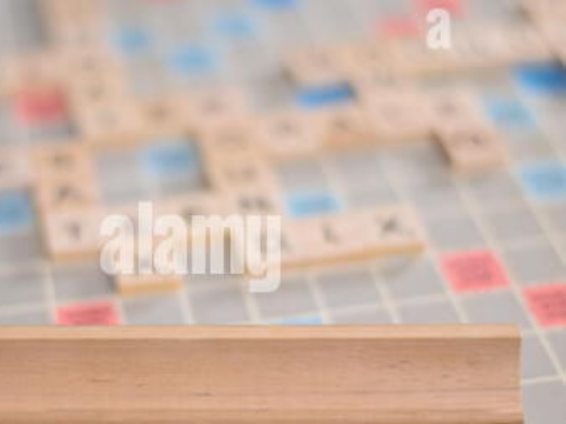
how about the letter tile on board seen at (475,149), is it farther than 40 centimetres from the camera
Answer: Yes.
Say how far the spot at (9,364) is from the letter tile on board seen at (475,149). Answer in cm.
Answer: 18.0 centimetres.
Using depth, how far is the spot at (393,416) from the spot at (176,287)? Answer in cm.
Answer: 8.4 centimetres.
The spot at (321,207): how much farther than the spot at (9,364)? Answer in cm.
Answer: 7.9 centimetres.
